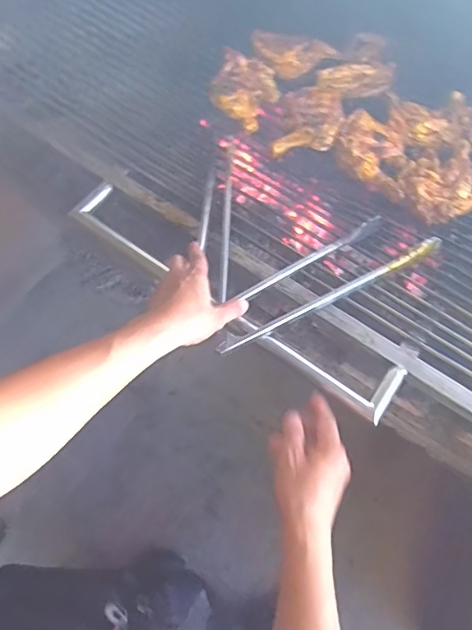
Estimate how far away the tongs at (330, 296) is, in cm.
64.1
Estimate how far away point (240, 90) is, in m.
0.783
